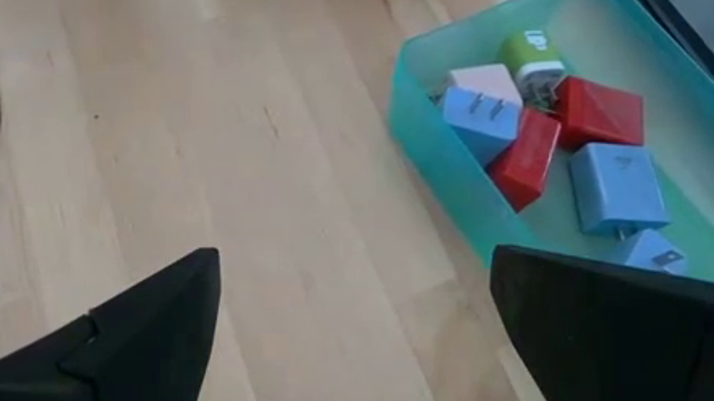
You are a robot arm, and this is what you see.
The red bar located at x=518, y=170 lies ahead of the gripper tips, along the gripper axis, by 19.8 cm.
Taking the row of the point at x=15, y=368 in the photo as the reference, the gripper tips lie above it.
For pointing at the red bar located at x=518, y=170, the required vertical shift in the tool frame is down.
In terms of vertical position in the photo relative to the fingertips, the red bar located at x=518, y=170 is further up.
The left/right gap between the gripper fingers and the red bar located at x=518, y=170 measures 11.1 cm right.
